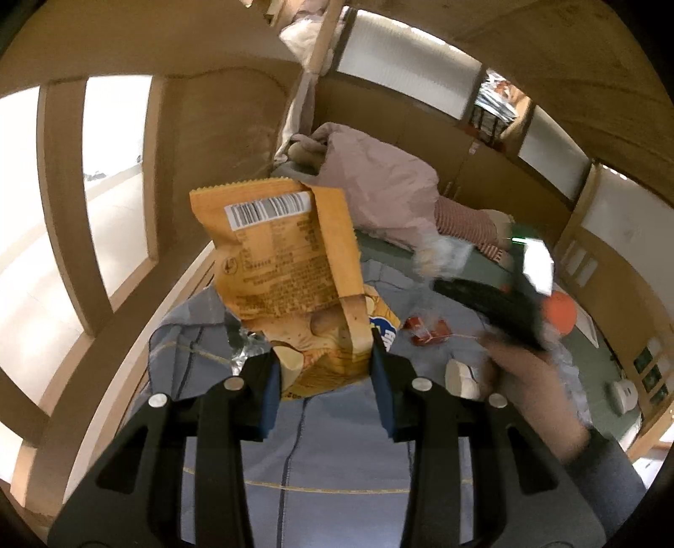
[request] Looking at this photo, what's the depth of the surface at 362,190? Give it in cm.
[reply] 73.3
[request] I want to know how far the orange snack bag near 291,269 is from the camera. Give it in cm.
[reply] 11.3
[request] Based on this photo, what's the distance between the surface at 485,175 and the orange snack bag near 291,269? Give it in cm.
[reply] 148.6
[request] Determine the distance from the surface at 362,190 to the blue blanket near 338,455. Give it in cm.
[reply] 66.9
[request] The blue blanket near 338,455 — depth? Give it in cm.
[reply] 25.2
